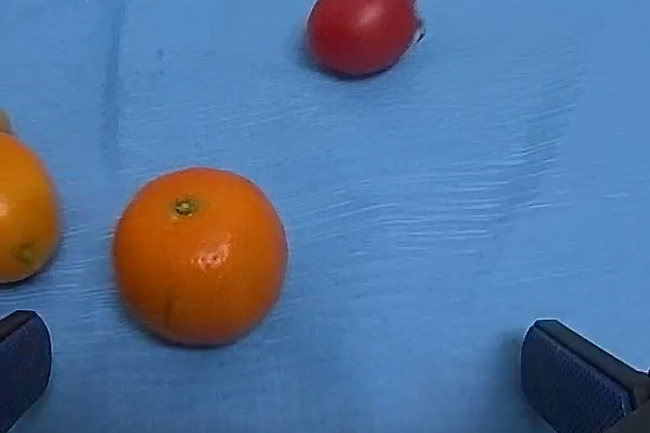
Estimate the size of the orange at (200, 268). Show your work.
Real size ≈ 3.7 cm
Endpoints: (200, 167), (200, 345)
Apparent size = 345 − 167 = 178 px
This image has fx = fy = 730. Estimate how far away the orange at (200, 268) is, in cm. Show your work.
Depth = focal length × real size ÷ apparent size = 730 × 3.7 ÷ 178 = 15.2 cm
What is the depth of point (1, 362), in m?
0.108
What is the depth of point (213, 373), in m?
0.149
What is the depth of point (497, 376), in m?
0.145
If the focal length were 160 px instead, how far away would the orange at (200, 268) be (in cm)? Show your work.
Depth = focal length × real size ÷ apparent size = 160 × 3.7 ÷ 178 = 3.3 cm
